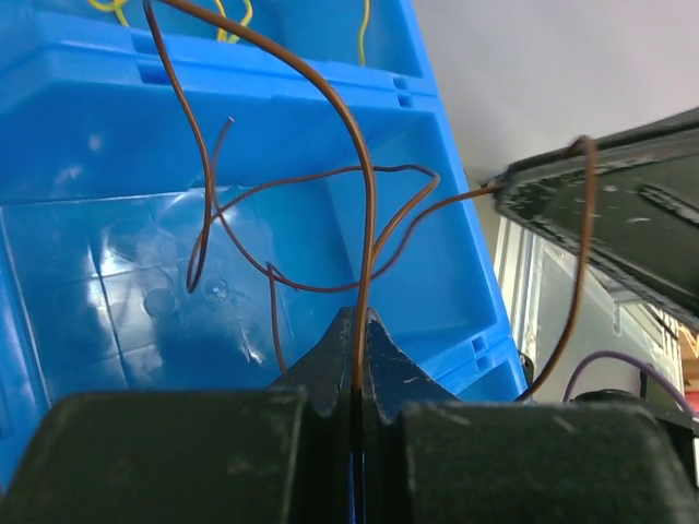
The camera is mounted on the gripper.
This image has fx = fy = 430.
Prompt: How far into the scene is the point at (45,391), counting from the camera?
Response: around 19.4 centimetres

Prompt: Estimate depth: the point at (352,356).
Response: around 9.8 centimetres

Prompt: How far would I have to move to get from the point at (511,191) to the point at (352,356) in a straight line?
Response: around 6.5 centimetres

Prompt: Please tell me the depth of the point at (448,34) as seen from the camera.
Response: around 40.1 centimetres

